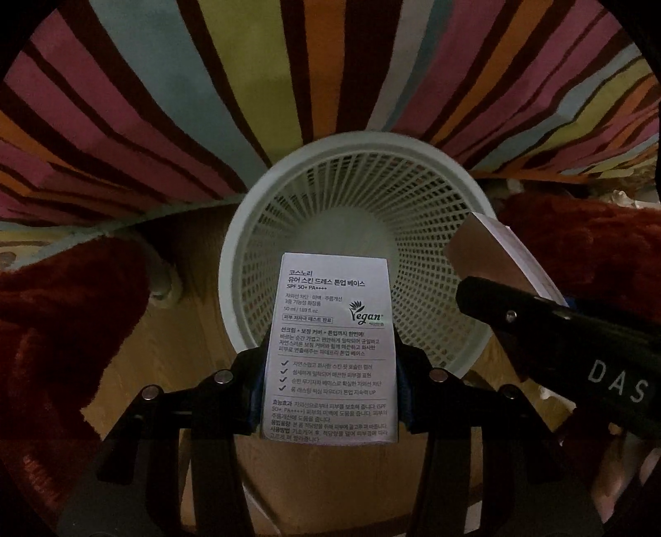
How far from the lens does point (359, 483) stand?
17.93 inches

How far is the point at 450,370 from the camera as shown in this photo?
0.22 meters

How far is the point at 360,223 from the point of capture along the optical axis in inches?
15.64

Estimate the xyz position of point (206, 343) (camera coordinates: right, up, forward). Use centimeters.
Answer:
(-23.0, -14.0, 41.9)

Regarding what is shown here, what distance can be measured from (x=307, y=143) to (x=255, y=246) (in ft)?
0.31

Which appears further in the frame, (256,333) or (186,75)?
(256,333)

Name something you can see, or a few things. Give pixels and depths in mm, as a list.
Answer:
- striped bedspread [313, 74]: 99 mm

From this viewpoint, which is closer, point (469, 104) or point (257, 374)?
point (257, 374)

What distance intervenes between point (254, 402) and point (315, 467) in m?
0.55

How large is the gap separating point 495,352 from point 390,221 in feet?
1.35

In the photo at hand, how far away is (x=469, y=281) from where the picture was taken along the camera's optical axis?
0.342 ft

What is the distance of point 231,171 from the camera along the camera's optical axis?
0.20 metres

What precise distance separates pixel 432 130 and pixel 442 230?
124 millimetres

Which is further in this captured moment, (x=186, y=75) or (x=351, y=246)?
(x=351, y=246)

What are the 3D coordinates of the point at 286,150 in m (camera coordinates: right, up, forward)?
(-0.034, 0.090, 0.178)

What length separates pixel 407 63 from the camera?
0.09 metres

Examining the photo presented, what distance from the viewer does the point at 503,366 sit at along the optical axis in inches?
18.83

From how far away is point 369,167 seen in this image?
0.723 ft
